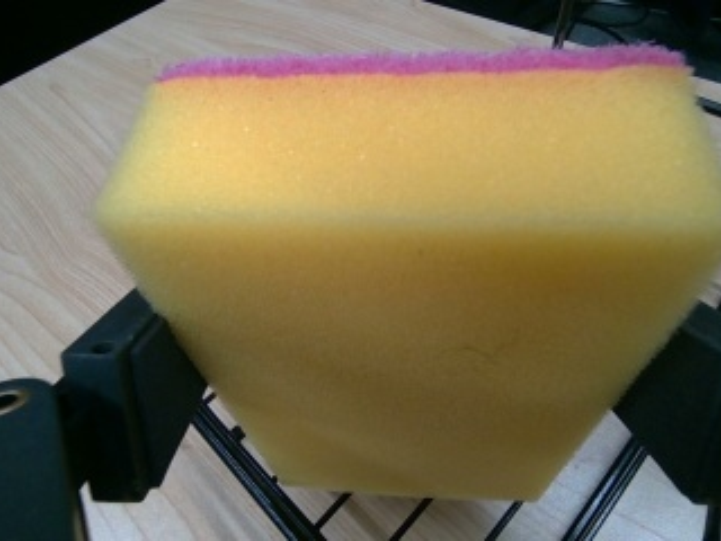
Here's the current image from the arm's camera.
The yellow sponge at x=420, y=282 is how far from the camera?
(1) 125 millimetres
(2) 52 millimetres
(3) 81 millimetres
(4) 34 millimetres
(2)
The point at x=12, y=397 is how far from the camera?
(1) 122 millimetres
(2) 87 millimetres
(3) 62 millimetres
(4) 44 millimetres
(3)
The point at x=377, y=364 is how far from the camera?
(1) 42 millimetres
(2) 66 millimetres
(2)
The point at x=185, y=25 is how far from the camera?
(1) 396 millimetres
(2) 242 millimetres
(1)
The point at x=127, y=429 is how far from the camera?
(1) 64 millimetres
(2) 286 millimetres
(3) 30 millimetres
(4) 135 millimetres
(1)
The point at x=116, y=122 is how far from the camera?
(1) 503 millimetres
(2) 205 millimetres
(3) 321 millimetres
(3)
